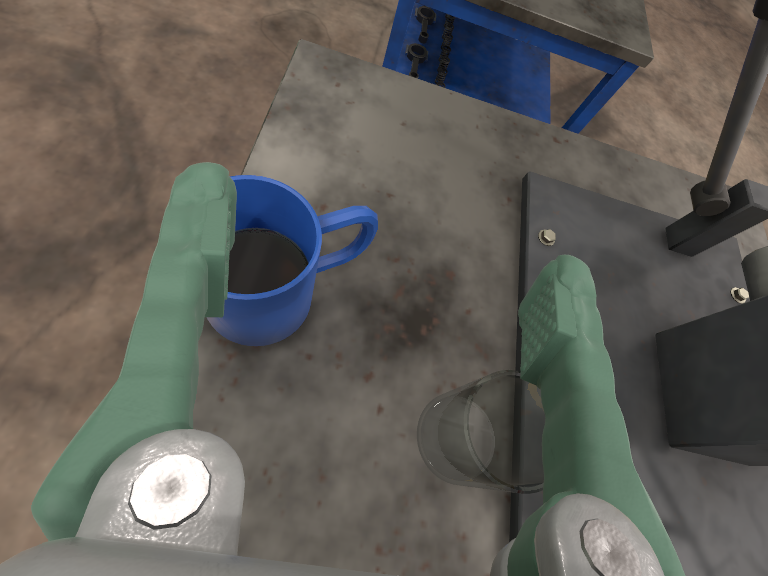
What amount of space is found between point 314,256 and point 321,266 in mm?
78

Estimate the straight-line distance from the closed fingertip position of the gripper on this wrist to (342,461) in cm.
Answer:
20.2

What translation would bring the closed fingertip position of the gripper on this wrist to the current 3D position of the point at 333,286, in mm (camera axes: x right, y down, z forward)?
(-45, 12, 196)

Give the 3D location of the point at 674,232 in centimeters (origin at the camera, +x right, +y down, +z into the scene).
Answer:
(30.1, -5.8, 41.4)

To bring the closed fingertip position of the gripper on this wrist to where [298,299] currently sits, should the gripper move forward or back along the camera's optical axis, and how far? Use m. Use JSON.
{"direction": "forward", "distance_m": 0.109}

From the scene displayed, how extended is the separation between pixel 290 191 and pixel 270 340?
0.358 ft

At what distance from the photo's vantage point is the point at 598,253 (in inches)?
15.48

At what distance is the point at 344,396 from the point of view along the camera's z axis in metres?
0.299

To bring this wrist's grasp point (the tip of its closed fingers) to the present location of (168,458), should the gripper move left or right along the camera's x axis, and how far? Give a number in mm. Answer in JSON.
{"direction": "left", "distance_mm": 32}

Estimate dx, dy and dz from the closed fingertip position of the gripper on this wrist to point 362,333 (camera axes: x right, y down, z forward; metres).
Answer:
(-0.020, 0.050, 0.186)

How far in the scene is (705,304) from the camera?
399mm

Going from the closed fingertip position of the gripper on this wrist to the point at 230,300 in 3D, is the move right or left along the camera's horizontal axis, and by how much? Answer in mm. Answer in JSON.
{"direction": "left", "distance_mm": 83}

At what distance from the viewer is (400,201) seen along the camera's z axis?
0.382 m

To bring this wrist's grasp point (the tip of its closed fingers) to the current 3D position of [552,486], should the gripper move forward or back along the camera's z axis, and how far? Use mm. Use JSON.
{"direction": "back", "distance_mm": 51}

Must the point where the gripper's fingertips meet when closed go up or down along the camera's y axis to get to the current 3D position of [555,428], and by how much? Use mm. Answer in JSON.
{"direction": "down", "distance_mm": 46}

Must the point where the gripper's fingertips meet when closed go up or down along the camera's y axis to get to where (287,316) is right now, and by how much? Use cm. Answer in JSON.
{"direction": "down", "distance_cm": 3.2}

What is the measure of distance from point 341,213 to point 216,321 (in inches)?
4.21

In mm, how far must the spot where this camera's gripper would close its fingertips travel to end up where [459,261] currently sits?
245

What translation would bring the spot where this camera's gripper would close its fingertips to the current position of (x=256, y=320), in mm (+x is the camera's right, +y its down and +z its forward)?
(-79, 33, 106)

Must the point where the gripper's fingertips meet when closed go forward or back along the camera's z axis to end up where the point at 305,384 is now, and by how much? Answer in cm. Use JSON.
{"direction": "forward", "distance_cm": 16.0}
